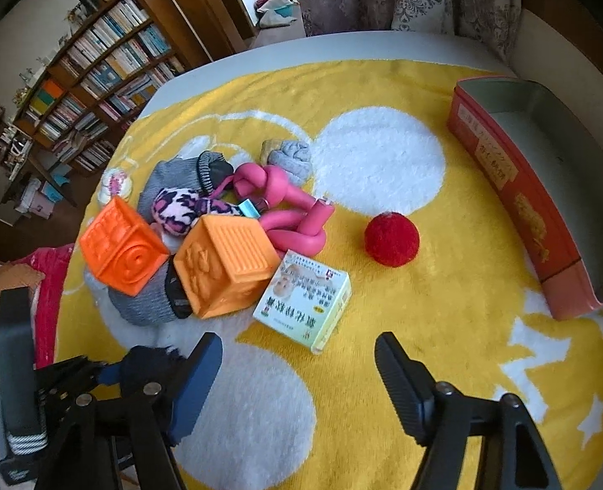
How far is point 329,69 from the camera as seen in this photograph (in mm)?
331

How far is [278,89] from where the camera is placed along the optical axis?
331 millimetres

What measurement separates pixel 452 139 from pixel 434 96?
0.274ft

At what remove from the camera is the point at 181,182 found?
223 millimetres

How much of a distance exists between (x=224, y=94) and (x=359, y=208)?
317 millimetres

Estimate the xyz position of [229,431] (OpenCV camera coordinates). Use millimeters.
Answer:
(-59, 150, 165)

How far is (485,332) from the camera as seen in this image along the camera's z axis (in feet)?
0.50

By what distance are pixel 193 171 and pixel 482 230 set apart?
26.4 cm

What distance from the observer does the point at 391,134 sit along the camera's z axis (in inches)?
9.74

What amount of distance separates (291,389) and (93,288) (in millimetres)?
277

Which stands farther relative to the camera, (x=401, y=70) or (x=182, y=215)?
(x=401, y=70)

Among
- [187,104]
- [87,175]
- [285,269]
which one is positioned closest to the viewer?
[285,269]

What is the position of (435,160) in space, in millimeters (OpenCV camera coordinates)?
(132, -86, 222)

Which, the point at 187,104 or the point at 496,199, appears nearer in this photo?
the point at 496,199

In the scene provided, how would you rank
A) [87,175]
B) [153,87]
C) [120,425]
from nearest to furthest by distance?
[120,425], [153,87], [87,175]

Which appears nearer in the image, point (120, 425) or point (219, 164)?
point (120, 425)

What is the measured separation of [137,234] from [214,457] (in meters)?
0.19

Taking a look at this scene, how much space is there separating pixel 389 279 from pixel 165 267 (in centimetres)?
18.0

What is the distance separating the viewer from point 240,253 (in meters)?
0.17

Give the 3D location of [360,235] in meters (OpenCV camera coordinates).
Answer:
(0.049, -0.008, 0.210)

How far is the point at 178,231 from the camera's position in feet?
0.66

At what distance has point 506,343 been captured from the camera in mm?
142

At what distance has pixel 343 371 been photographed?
6.63 inches
